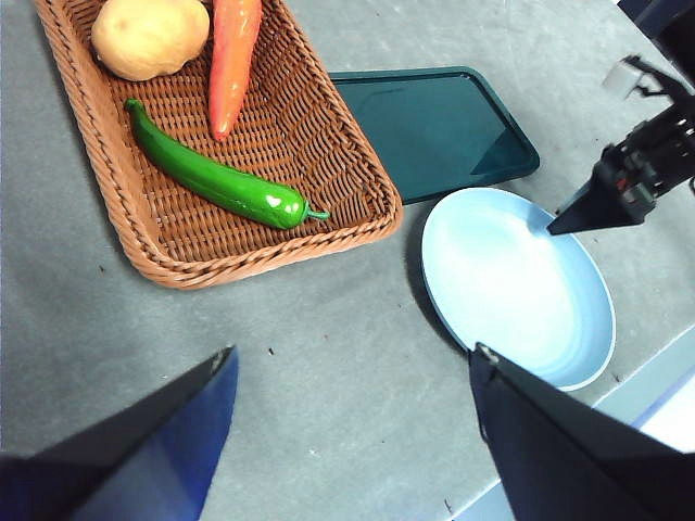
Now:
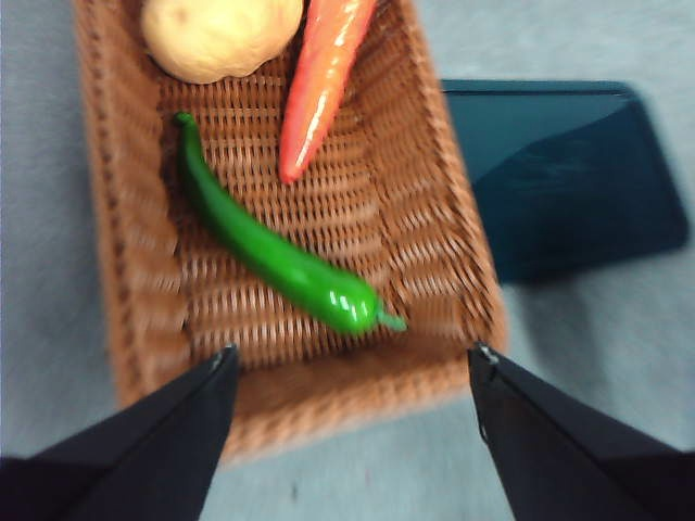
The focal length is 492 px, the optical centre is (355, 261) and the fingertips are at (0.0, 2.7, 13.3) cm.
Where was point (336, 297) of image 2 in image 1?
[272, 199]
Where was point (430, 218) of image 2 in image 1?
[332, 145]
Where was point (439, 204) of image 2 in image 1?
[336, 134]
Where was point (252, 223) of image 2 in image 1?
[200, 158]
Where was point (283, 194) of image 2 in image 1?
[219, 150]
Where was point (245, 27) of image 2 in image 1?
[170, 30]
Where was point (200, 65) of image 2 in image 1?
[140, 60]
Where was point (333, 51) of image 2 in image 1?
[238, 43]
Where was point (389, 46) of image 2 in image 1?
[279, 42]
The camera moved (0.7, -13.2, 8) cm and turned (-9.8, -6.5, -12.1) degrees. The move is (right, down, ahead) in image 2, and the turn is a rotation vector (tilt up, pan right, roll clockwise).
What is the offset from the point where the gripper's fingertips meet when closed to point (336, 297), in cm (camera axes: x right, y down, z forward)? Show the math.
Match in image 1: (272, 199)
Lens distortion: small
Corrected for the turn = (272, 199) rotated by (9.8, 6.5, 12.1) degrees = (350, 102)
Disparity in y = 102 − 297 = -195 px
Pixels from centre = 102 − 261 = -159 px
Depth = (focal length × move down − pixels from centre × move ahead) / disparity = (492 × (-13.2) − (-159) × 8) / (-195) = (-6494.4 − (-1272)) / (-195) = -5222.4 / (-195) = 26.8 cm
Right of the camera = (x − centre x) × depth / focal length = (336 − 355) × 26.8 / 492 = -1.0 cm
Down from the camera = (y − centre y) × depth / focal length = (297 − 261) × 26.8 / 492 = 2.0 cm
Offset = (right, down, depth) − fingertips = (-1.0, 2.0, 26.8) − (0.0, 2.7, 13.3) = (-1.0, -0.7, 13.5) cm
Between the fingers? no
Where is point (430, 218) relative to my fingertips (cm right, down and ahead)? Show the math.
Match in image 1: (332, 145)
Lens distortion: small
Corrected for the turn = (332, 145) rotated by (9.8, 6.5, 12.1) degrees = (424, 55)
Disparity in y = 55 − 218 = -163 px
Pixels from centre = 55 − 261 = -206 px
Depth = (focal length × move down − pixels from centre × move ahead) / disparity = (492 × (-13.2) − (-206) × 8) / (-163) = (-6494.4 − (-1648)) / (-163) = -4846.4 / (-163) = 29.7 cm
Right of the camera = (x − centre x) × depth / focal length = (430 − 355) × 29.7 / 492 = 4.5 cm
Down from the camera = (y − centre y) × depth / focal length = (218 − 261) × 29.7 / 492 = -2.6 cm
Offset = (right, down, depth) − fingertips = (4.5, -2.6, 29.7) − (0.0, 2.7, 13.3) = (4.5, -5.3, 16.4) cm
Between the fingers? no
